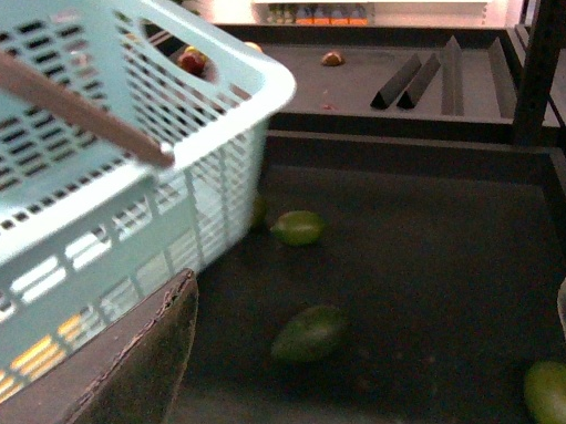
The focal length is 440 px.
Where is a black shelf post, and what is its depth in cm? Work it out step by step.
Pixel: (546, 29)
Endpoints: (533, 26), (563, 33)
Apparent size = sqrt((563 - 533)**2 + (33 - 26)**2) = 31 px
Physical size ~ 4.9 cm
Depth = focal length * physical size / apparent size = 440 * 4.9 / 31 = 69.5 cm
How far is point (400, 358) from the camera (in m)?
0.544
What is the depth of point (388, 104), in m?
1.138
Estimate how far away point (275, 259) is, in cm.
69.0
